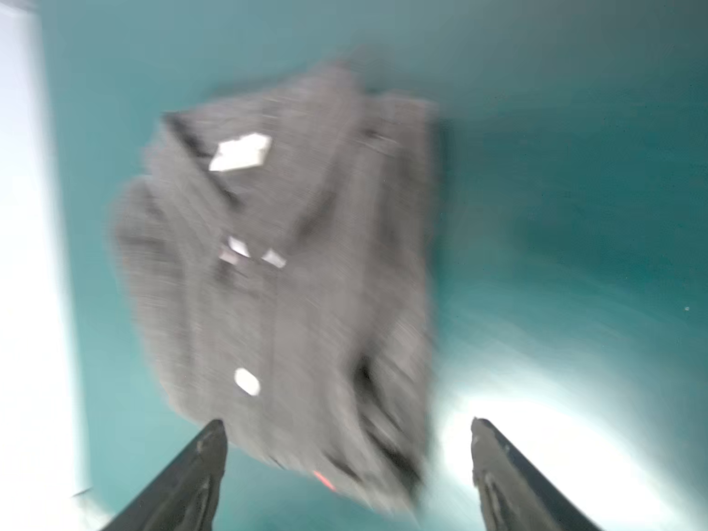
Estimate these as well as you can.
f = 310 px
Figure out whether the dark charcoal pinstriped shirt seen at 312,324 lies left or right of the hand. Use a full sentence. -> From the hand's current position, the dark charcoal pinstriped shirt seen at 312,324 is to the left.
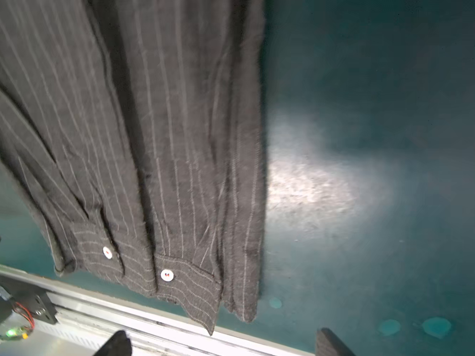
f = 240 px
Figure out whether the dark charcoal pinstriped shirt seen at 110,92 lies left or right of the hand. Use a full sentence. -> From the hand's current position, the dark charcoal pinstriped shirt seen at 110,92 is to the left.
